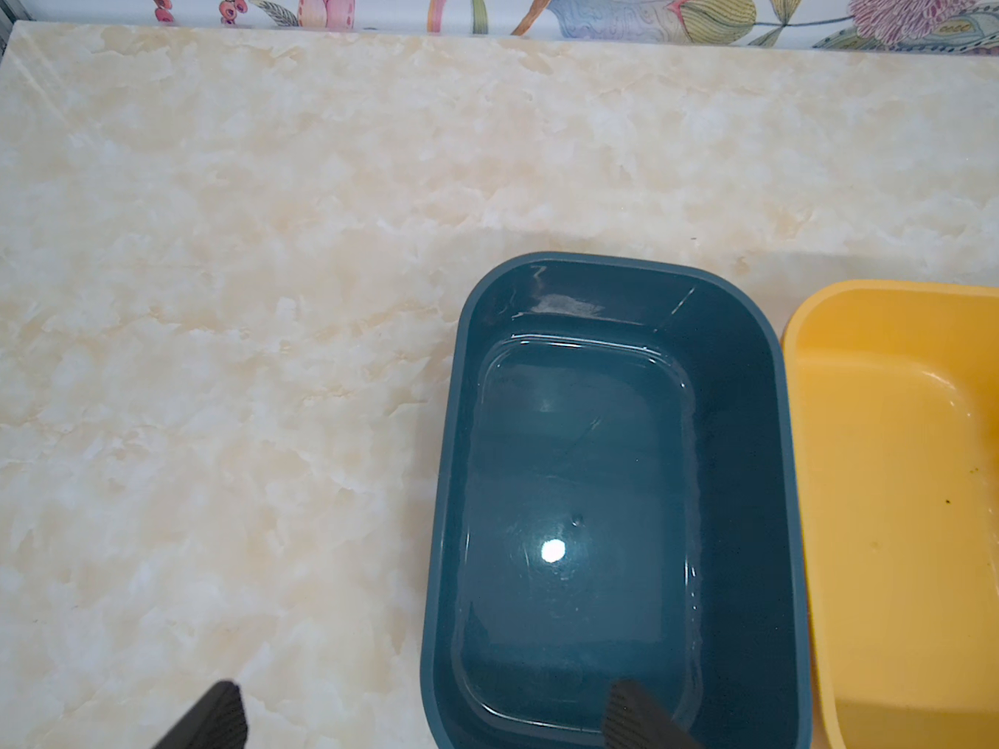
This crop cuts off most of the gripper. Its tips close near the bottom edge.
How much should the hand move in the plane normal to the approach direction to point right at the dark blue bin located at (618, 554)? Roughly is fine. 4 in to the right, then 4 in down
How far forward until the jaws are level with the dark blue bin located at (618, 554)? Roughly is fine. 6 in
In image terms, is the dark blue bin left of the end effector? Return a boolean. false
